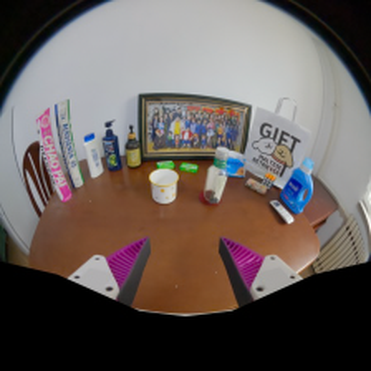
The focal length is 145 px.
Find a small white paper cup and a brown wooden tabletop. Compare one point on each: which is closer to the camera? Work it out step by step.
Small white paper cup: at (163, 186), depth ≈ 43.8 cm
Brown wooden tabletop: at (174, 241), depth ≈ 38.5 cm
Depths: 38.5 < 43.8
Closer: brown wooden tabletop
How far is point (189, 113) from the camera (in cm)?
65.4
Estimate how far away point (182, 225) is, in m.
0.431
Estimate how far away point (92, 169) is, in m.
0.546
